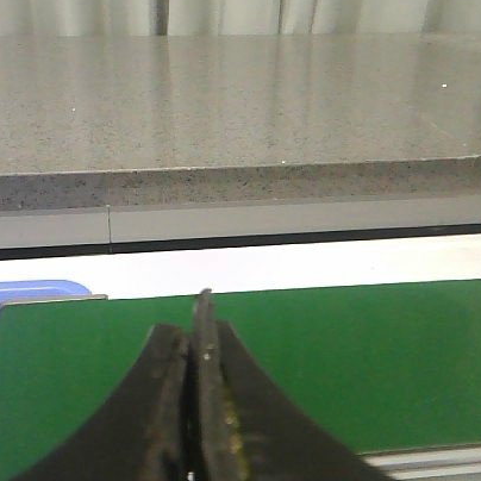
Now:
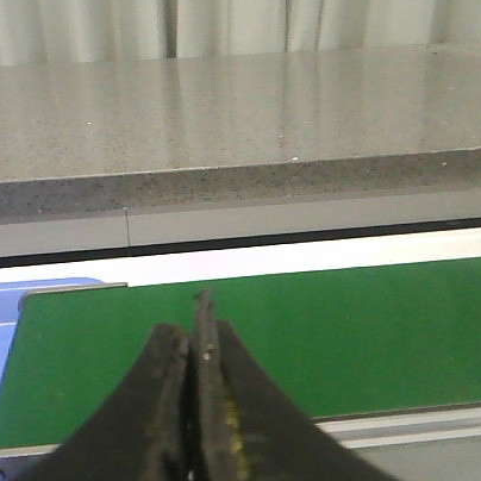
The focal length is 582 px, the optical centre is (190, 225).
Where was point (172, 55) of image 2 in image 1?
[162, 32]
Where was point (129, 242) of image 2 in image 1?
[110, 238]
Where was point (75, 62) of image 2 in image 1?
[62, 35]
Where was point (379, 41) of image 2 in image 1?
[373, 27]
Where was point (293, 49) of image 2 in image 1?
[287, 31]
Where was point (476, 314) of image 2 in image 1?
[457, 344]
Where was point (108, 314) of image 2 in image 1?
[86, 330]
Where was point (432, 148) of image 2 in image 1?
[422, 154]
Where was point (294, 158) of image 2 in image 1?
[283, 161]
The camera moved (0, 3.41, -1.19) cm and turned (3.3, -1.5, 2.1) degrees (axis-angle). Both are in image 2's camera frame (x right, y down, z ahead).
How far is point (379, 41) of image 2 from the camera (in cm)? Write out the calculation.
In image 1: (373, 27)
Lens distortion: small
With the camera's turn undone = (373, 27) rotated by (-3.3, 1.5, -2.1) degrees = (380, 56)
Shift in y = 56 - 41 = 15 px
Pixels from centre = 56 - 225 = -169 px
Depth = (focal length * move down - pixels from centre * move ahead) / shift = (582 * 3.41 - (-169) * (-1.19)) / 15 = (1984.62 - 201.11) / 15 = 1783.51 / 15 = 118.9 cm
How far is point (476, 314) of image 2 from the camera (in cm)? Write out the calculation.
In image 1: (457, 344)
Lens distortion: small
With the camera's turn undone = (457, 344) rotated by (-3.3, 1.5, -2.1) degrees = (484, 371)
Shift in y = 371 - 314 = 57 px
Pixels from centre = 371 - 225 = 146 px
Depth = (focal length * move down - pixels from centre * move ahead) / shift = (582 * 3.41 - 146 * (-1.19)) / 57 = (1984.62 - (-173.74)) / 57 = 2158.36 / 57 = 37.9 cm
